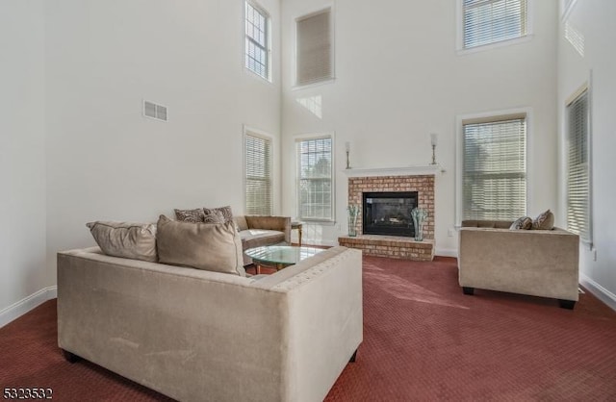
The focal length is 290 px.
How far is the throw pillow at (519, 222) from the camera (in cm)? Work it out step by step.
Edges: (511, 224), (532, 224)
Real size ≈ 21.9 cm
Apparent size = 532 - 511 = 21 px
Distance = focal length · real size / apparent size = 290 · 21.9 / 21 = 302.4 cm
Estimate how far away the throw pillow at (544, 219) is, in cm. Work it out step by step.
Edges: (533, 220), (554, 220)
Real size ≈ 21.4 cm
Apparent size = 554 - 533 = 21 px
Distance = focal length · real size / apparent size = 290 · 21.4 / 21 = 295.5 cm
